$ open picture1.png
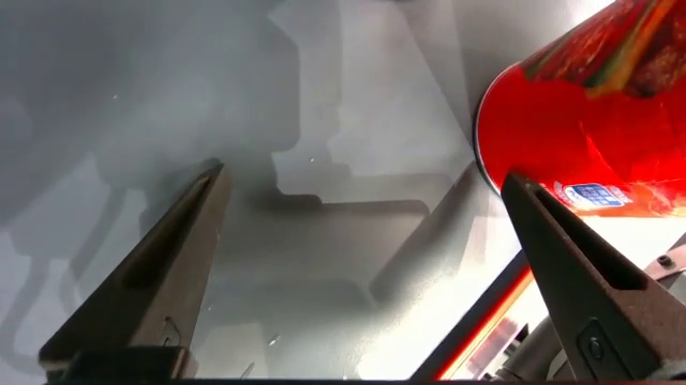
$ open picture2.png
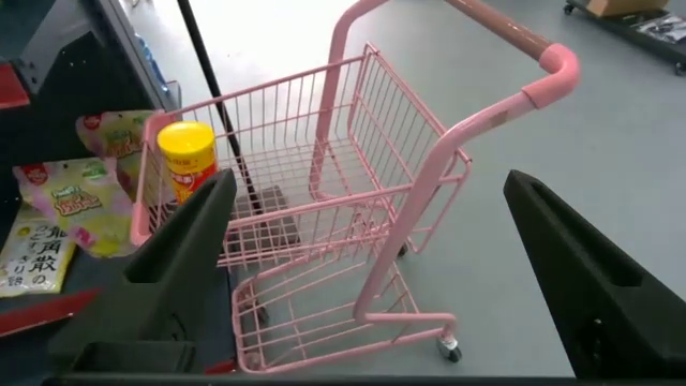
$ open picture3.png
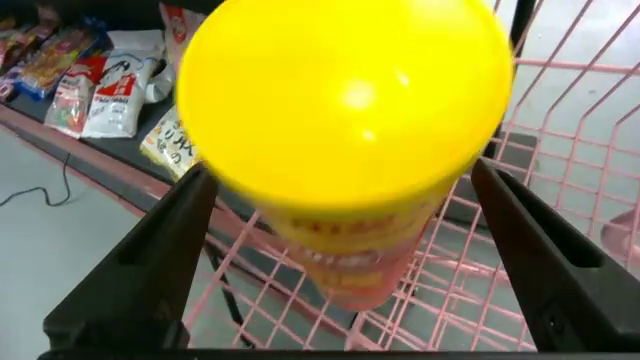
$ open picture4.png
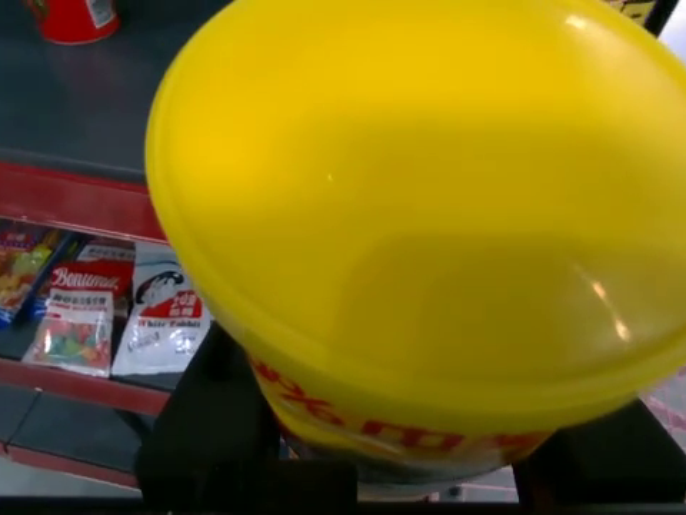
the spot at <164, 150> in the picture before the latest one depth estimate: 19.4 in
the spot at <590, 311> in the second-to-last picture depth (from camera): 2.5 in
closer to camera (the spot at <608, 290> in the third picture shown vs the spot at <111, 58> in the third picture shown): the spot at <608, 290> in the third picture shown
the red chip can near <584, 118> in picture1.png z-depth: 3.7 in
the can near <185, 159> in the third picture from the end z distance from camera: 17.3 in
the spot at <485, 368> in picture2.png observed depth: 41.3 in
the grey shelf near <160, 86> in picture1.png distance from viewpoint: 4.4 in
